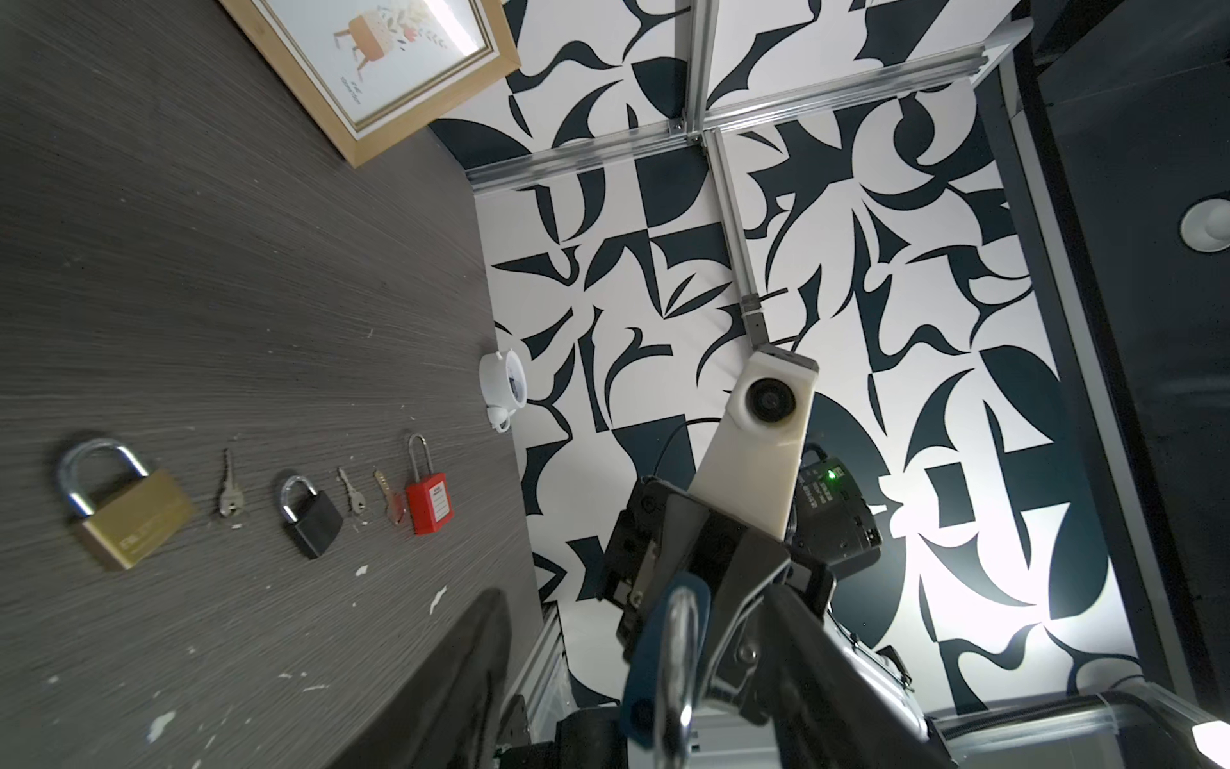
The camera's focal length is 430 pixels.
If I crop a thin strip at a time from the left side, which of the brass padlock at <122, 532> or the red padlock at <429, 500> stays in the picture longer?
the red padlock

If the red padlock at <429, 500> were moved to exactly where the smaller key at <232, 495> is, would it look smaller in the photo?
no

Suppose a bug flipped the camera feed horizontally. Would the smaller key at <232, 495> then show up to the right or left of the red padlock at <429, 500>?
right

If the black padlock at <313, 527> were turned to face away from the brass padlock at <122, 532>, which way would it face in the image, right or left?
right

